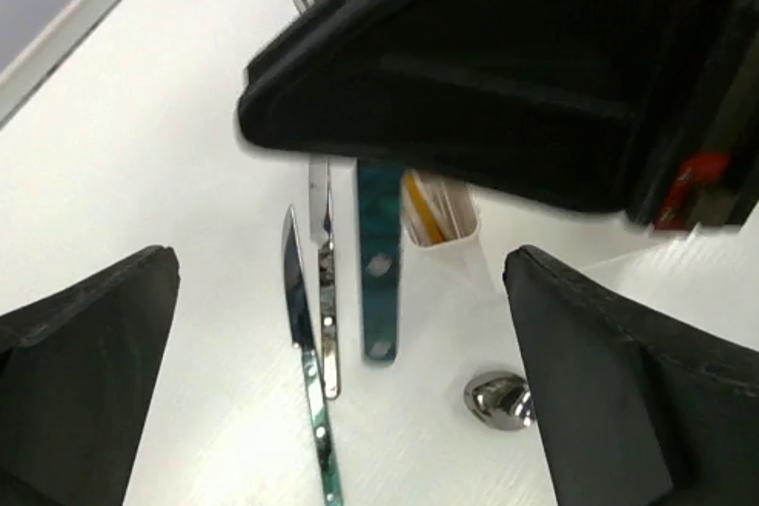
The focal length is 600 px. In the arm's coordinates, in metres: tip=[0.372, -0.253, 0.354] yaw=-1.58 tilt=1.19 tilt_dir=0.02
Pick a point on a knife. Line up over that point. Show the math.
Knife: at (295, 294)
Spot straight below the gripper: (347, 262)
Gap right in the image ≈ -0.071 m
Gap up in the image ≈ 0.030 m (measured in the arm's xy plane; from this camera angle, the point appears below the landing spot)
Image right, in the arm's axes = (cos(yaw), sin(yaw)) = (cos(-1.58), sin(-1.58)) = (-0.009, -1.000)
Image up, in the arm's axes = (-sin(yaw), cos(yaw)) = (1.000, -0.009)
Move = gap right × image right + gap up × image up = -0.071 × (-0.009, -1.000) + 0.030 × (1.000, -0.009) = (0.031, 0.071) m
Goal = tip + move = (0.372, -0.253) + (0.031, 0.071) = (0.403, -0.182) m
Distance to move = √(0.031² + 0.071²) = 0.077 m
Already lined up (within 0.02 m)? 0.077 ≥ 0.02, so no
